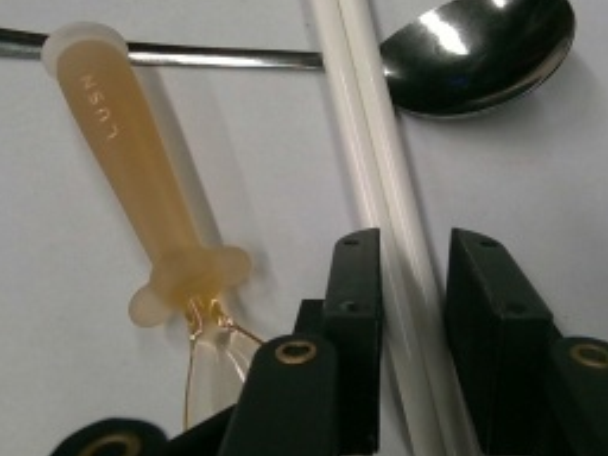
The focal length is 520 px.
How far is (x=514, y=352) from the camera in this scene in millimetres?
64

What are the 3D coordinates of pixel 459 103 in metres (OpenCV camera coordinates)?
(0.036, -0.029, 0.117)

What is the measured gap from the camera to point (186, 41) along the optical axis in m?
0.154

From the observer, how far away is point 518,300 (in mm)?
68

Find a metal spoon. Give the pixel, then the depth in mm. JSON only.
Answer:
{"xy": [478, 46], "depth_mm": 114}

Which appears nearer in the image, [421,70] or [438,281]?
[438,281]

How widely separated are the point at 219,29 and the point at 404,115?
62 millimetres

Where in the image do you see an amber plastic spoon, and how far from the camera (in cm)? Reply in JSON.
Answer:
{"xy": [131, 162], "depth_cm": 12.2}

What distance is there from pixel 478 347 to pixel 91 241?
99 millimetres

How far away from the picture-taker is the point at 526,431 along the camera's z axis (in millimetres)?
66

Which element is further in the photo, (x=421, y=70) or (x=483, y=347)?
(x=421, y=70)

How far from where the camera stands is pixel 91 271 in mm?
130

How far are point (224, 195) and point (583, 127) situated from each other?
89 millimetres

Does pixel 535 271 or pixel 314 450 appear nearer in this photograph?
pixel 314 450

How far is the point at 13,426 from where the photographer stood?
0.389ft

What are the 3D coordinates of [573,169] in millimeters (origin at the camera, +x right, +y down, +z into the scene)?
(63, -14, 115)

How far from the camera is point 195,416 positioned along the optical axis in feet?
0.330

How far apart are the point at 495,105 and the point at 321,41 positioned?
53 mm

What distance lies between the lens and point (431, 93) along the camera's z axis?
121 mm
